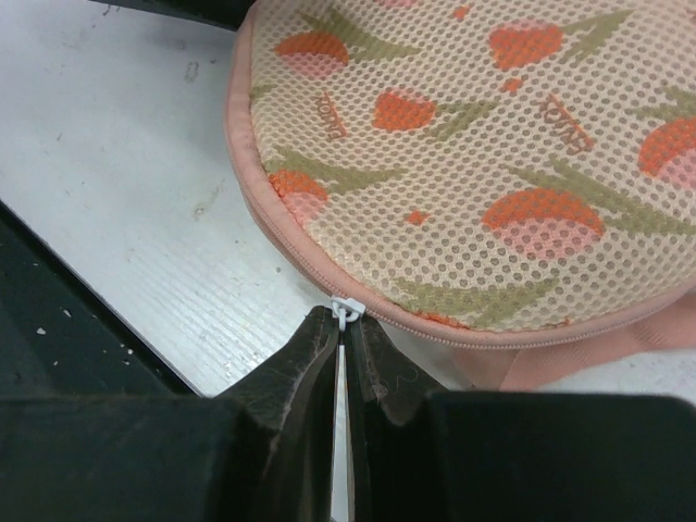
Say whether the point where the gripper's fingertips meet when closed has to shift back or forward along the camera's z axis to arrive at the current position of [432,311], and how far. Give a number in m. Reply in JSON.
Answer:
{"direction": "back", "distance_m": 0.023}

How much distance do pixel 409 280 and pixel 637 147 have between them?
0.077 m

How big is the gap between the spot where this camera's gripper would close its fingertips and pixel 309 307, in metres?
0.054

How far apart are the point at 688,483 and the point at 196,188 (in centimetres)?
21.5

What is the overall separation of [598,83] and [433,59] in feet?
0.173

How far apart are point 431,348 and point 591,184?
8.5 centimetres

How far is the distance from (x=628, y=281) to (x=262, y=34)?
147 mm

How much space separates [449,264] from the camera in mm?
130

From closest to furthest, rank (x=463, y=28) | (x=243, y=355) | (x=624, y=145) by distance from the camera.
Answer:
(x=624, y=145) < (x=463, y=28) < (x=243, y=355)

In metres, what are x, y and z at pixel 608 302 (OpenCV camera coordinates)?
(0.070, 0.011, 0.126)

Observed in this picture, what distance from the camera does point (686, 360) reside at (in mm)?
178

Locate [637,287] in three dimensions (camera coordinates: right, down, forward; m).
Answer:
(0.078, 0.007, 0.126)

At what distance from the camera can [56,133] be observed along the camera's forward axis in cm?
23.4

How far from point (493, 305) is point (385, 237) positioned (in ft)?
0.113

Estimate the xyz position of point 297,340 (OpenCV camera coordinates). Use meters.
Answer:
(-0.012, 0.019, 0.112)

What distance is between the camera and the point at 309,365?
0.314ft

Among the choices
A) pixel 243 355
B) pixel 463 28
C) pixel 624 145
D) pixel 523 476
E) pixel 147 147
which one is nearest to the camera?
pixel 523 476

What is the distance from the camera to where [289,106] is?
0.519ft

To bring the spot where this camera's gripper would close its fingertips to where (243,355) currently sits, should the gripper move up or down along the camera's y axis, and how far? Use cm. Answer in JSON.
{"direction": "down", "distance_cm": 2.2}

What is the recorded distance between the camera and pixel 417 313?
12.7cm

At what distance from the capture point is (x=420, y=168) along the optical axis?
144mm

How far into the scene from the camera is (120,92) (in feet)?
0.765

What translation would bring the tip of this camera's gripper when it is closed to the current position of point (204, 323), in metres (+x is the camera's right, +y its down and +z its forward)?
(-0.060, 0.009, 0.057)

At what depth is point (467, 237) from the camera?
5.19 inches

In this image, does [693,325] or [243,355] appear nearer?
[693,325]

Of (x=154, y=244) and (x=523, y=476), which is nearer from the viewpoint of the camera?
(x=523, y=476)
